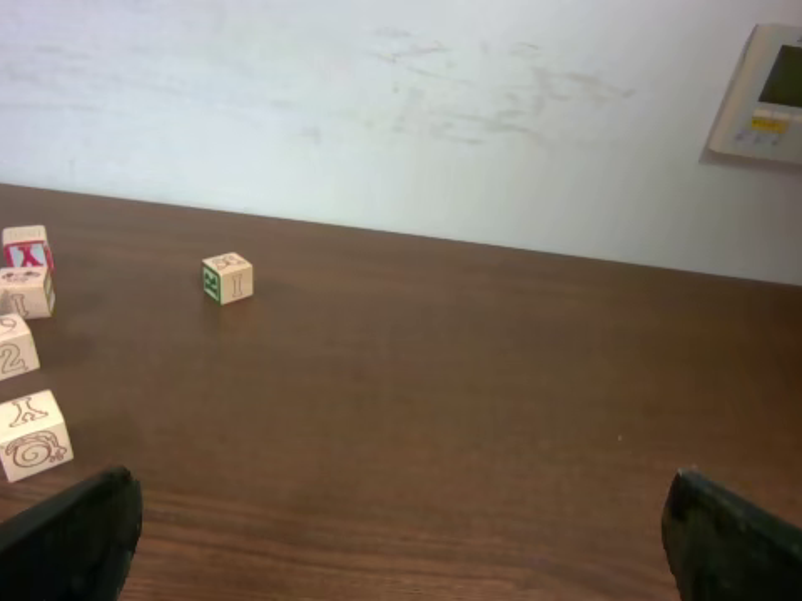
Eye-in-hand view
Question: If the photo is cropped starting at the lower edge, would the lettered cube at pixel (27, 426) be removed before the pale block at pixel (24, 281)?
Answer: yes

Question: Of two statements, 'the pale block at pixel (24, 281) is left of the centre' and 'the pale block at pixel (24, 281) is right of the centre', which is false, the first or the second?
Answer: the second

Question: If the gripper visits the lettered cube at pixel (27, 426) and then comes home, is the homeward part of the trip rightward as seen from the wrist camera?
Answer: yes

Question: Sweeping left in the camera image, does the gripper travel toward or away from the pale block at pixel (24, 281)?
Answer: toward

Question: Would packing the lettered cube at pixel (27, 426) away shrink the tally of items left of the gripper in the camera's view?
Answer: yes

